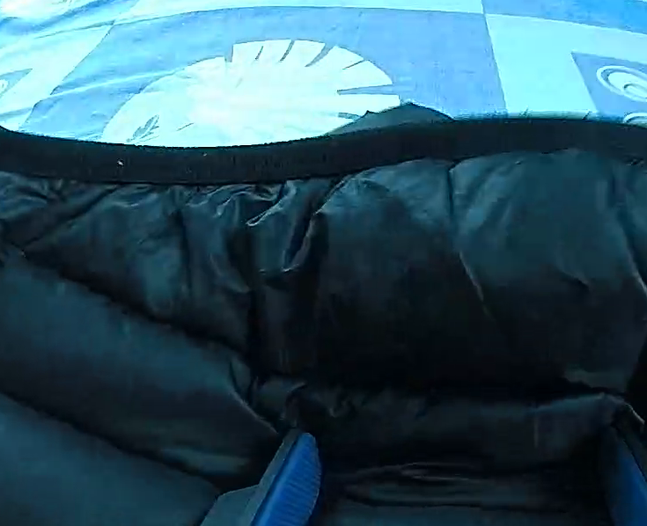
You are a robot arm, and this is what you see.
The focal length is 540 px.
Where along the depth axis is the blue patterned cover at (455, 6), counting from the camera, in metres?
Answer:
It's 0.304 meters away.
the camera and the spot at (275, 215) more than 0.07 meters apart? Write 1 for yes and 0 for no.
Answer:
1
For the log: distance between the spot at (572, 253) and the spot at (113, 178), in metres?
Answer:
Looks like 0.120 meters.
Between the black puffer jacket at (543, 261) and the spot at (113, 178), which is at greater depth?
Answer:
The spot at (113, 178), it's more distant.
